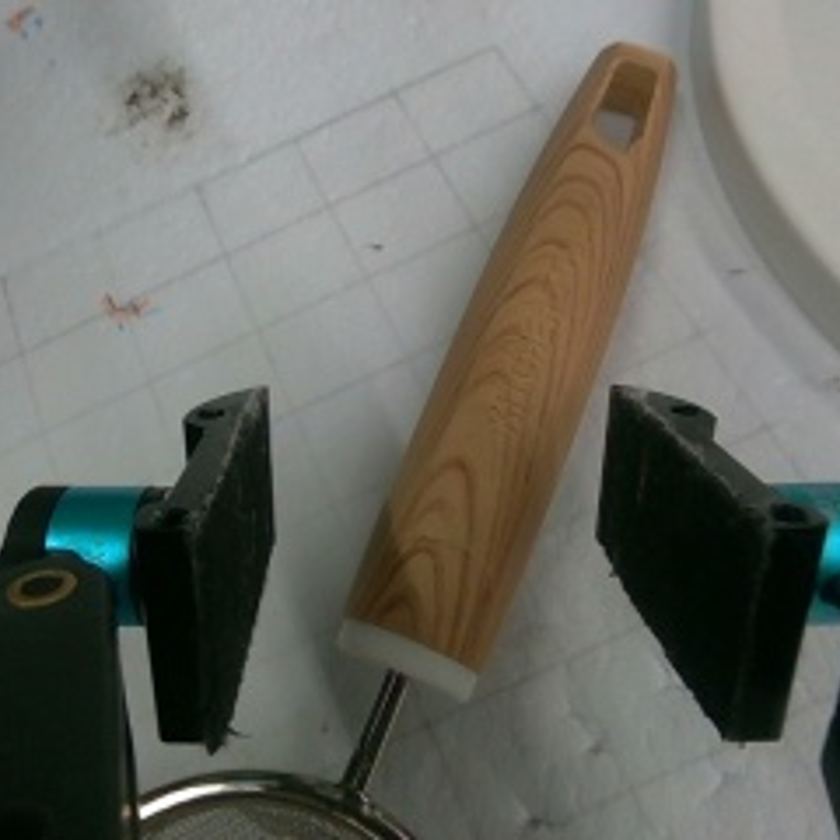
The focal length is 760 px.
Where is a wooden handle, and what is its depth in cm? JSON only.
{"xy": [467, 505], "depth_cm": 10.8}
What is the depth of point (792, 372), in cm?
12.8
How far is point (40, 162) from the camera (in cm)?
17.8
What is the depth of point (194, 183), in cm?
16.6
